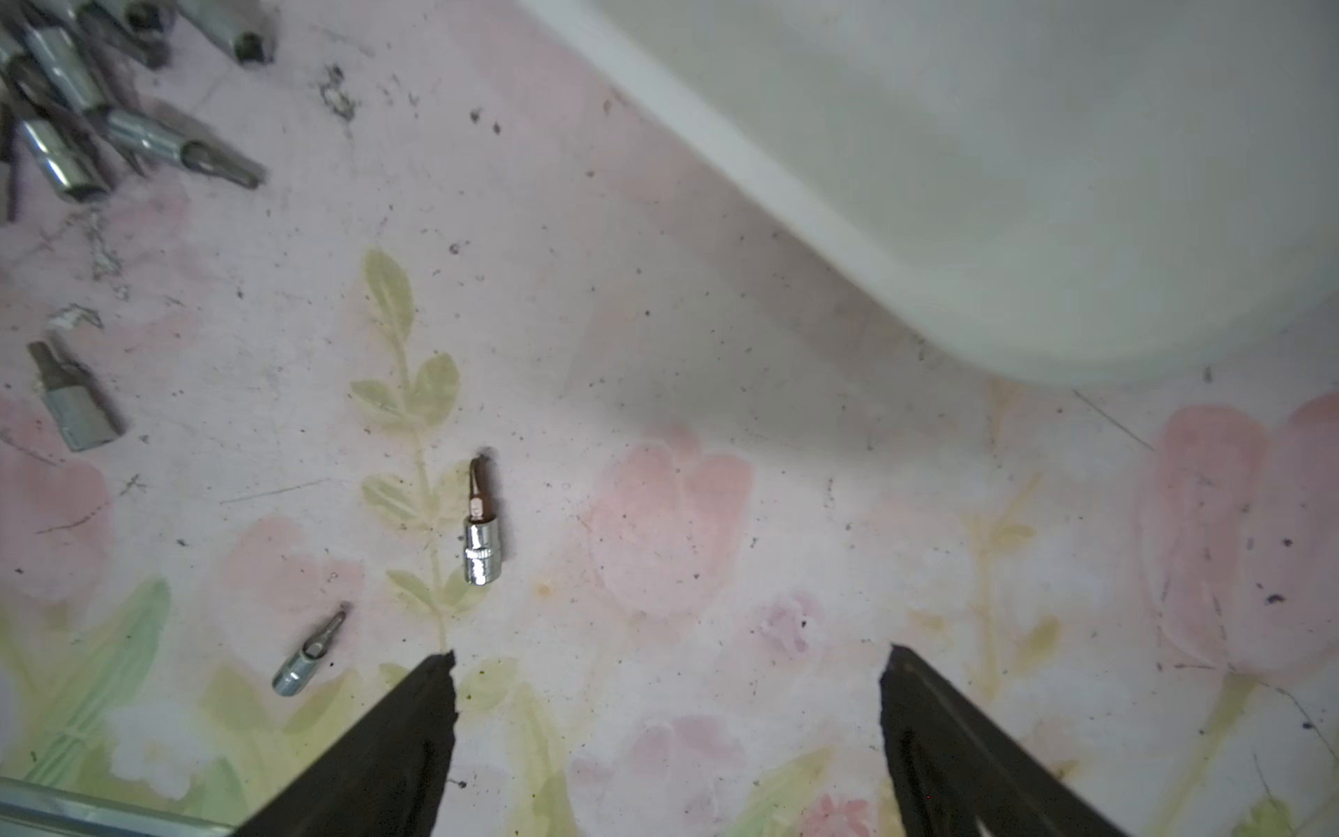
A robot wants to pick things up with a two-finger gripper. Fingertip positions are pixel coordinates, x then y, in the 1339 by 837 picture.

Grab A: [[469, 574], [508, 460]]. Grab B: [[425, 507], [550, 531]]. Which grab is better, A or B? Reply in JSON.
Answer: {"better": "B", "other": "slips"}

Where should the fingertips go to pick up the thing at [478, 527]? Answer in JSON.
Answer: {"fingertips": [[434, 518], [533, 519]]}

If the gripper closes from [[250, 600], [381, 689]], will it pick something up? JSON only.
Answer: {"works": true}

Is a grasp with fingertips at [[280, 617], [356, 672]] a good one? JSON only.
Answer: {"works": true}

